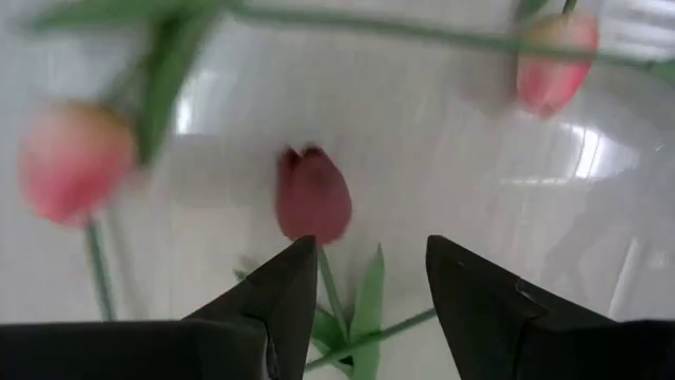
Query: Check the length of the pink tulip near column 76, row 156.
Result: About 4.2 centimeters.
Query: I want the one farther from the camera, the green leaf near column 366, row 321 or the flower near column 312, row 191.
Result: The green leaf.
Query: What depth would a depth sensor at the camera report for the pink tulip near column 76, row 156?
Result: About 11.4 centimeters.
